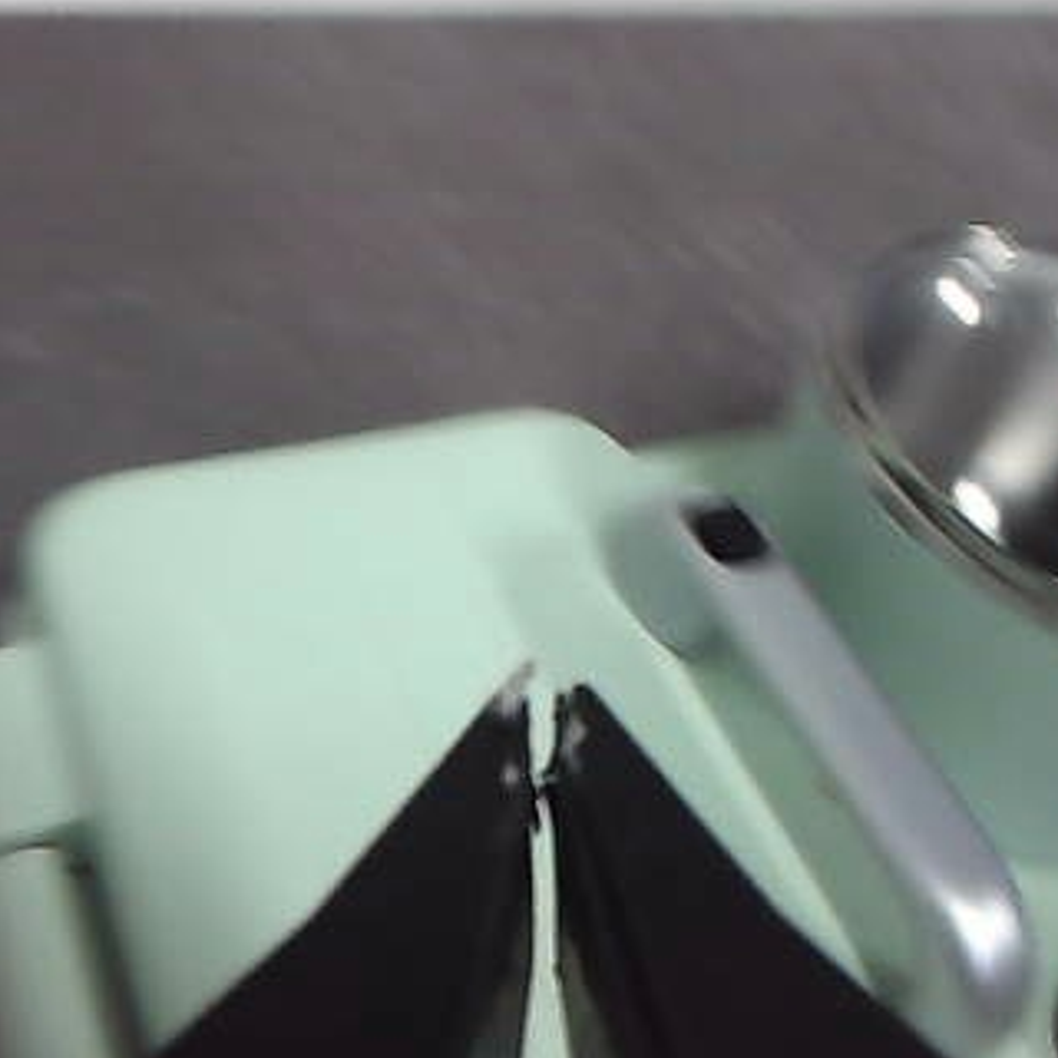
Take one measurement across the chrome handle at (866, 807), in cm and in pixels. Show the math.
Physical size: about 13.1 cm
Edges: (661, 504), (1013, 1024)
Size in pixels = sqrt((1013 - 661)^2 + (1024 - 504)^2) = 628 px
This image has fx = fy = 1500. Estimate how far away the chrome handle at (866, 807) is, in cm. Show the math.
Depth = focal length * physical size / size in pixels = 1500 * 13.1 / 628 = 31.3 cm
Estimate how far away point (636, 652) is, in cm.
36.6
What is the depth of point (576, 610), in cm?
37.2
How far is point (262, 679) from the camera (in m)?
0.33
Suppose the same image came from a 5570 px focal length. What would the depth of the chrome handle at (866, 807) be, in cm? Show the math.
Depth = focal length * physical size / size in pixels = 5570 * 13.1 / 628 = 116.2 cm
